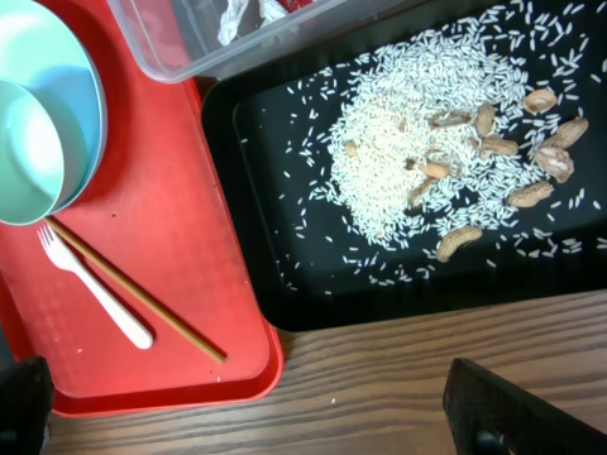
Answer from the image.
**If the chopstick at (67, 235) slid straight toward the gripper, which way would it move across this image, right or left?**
Right.

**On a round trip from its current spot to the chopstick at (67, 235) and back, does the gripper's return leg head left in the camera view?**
No.

